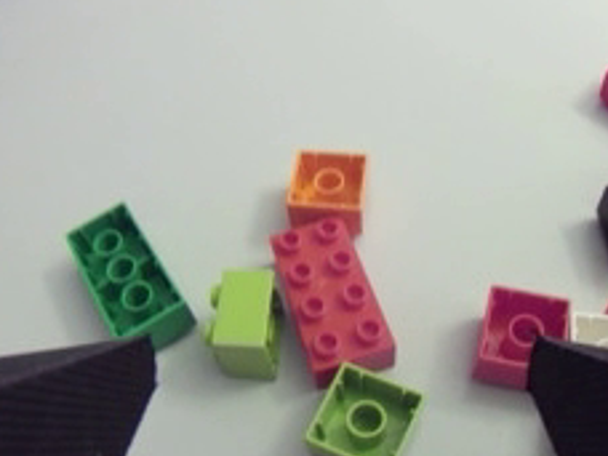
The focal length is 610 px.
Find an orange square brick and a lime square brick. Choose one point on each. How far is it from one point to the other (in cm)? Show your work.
Orange square brick: pixel (326, 185), depth ~ 26.6 cm
Lime square brick: pixel (369, 412), depth ~ 19.8 cm
Offset in the image plane ~ 8.0 cm
Depth offset = 26.6 - 19.8 = 6.8 cm
Straight-line distance = sqrt(offset in the image plane**2 + depth offset**2) = sqrt(8.0**2 + 6.8**2) = 10.5 cm
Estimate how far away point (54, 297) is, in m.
0.253
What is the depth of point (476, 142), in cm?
29.8
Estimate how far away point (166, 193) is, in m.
0.289
